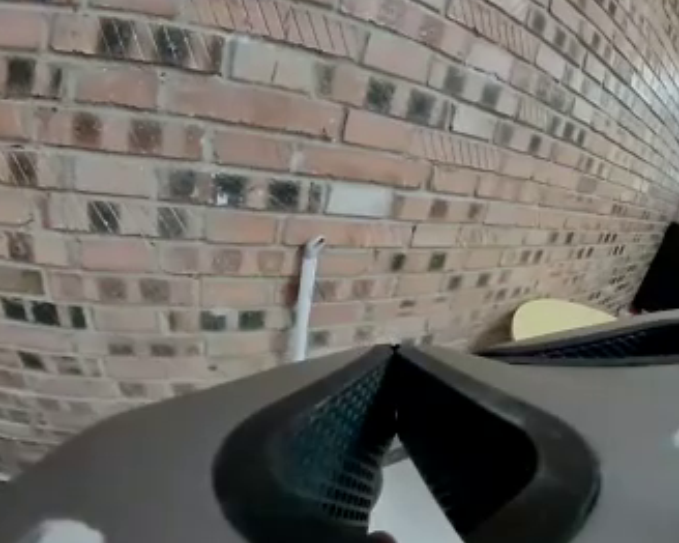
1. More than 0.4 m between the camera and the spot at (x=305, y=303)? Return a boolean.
true
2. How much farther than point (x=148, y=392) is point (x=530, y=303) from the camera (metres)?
0.295 m
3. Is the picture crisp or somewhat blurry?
The picture is somewhat blurry and lacks fine detail.
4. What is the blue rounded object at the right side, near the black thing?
It's pale yellow, not blue.
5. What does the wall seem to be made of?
Brick, or a brick-patterned covering.
